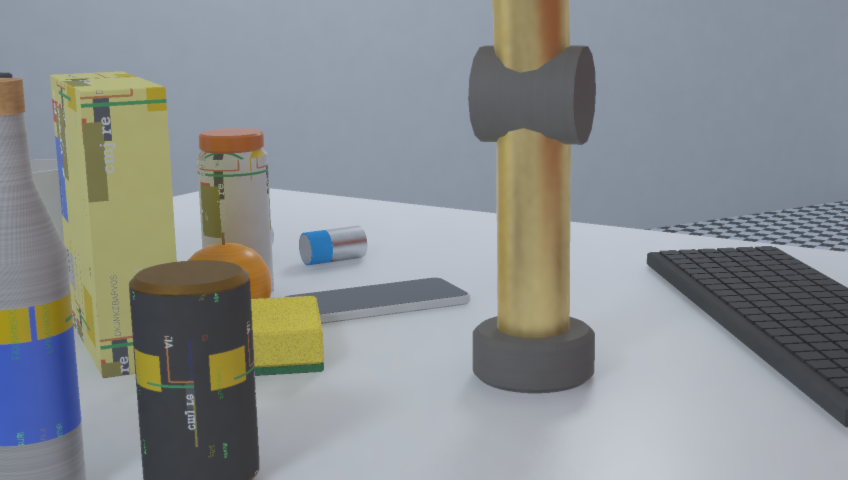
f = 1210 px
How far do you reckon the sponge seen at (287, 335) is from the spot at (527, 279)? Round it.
18 cm.
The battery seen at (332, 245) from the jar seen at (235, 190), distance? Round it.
18 cm.
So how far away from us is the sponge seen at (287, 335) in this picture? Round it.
87 cm.
